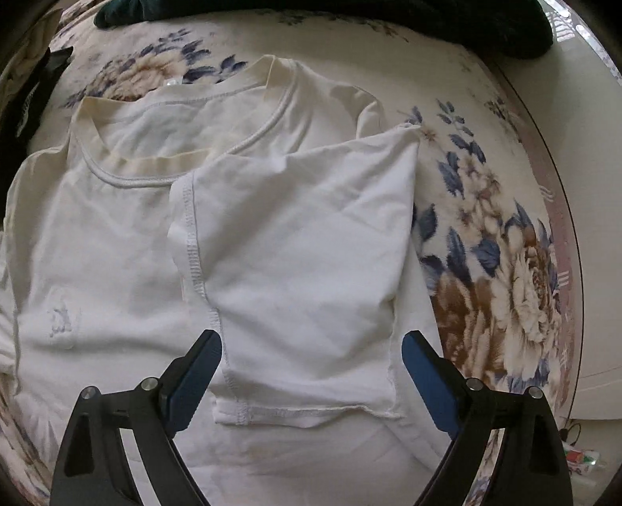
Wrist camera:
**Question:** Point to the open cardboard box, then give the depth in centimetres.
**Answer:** I can't tell, because I don't see any open cardboard box.

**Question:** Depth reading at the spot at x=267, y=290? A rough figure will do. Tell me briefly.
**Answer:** The camera is 14 cm from the spot at x=267, y=290.

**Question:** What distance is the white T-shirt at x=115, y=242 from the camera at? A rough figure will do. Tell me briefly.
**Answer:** 13 cm from the camera.

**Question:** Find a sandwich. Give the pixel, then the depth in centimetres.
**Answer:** This photo doesn't show any sandwich.

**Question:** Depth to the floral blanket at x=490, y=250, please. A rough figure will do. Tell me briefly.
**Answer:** Roughly 20 cm.

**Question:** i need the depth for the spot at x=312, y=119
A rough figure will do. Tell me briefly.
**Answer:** Its depth is about 17 cm.

